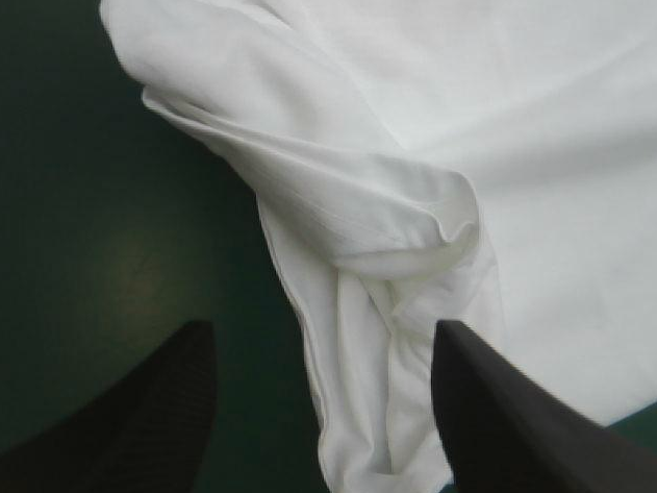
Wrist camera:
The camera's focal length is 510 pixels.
<question>I'd like the distance from the camera to the point at column 95, row 245.</question>
<answer>Approximately 23 cm.</answer>
<question>depth from camera for the point at column 576, row 141</question>
<answer>Around 21 cm.</answer>
<question>Checking: how far is the point at column 67, row 161 from my camera right now?</question>
<answer>Depth: 22 cm.</answer>
<question>Looking at this photo, what's the depth of the point at column 611, row 243?</question>
<answer>Estimated at 22 cm.</answer>
<question>How far back from the lens is the point at column 89, row 408?</question>
<answer>The depth is 8 cm.</answer>
<question>What is the direct line distance between the point at column 161, row 325 and the point at column 95, row 245?</question>
<answer>~5 cm</answer>
